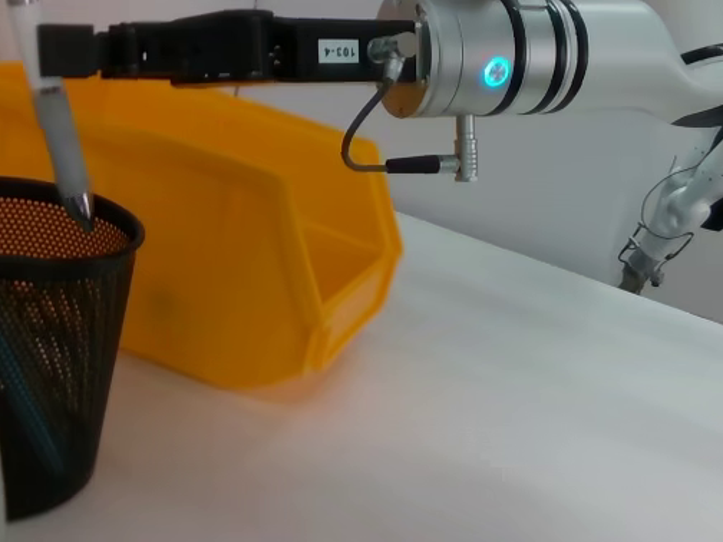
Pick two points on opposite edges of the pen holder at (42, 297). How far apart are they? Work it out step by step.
Physical span: about 11.3 cm
Opposite edges: (7, 506), (59, 200)
Apparent span = sqrt((59 - 7)^2 + (506 - 200)^2) = 310 px
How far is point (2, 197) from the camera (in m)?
0.336
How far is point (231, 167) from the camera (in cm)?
39.2
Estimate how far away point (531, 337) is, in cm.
60.8
